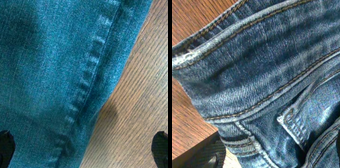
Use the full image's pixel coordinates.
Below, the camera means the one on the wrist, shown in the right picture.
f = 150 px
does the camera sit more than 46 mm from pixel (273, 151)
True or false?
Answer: True.
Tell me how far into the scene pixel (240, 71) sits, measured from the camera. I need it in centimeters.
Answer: 6.7
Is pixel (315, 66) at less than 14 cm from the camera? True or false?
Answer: True.
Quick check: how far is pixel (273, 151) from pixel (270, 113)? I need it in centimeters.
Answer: 2.3
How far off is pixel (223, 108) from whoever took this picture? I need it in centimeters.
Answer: 6.8
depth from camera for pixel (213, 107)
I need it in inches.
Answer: 2.7
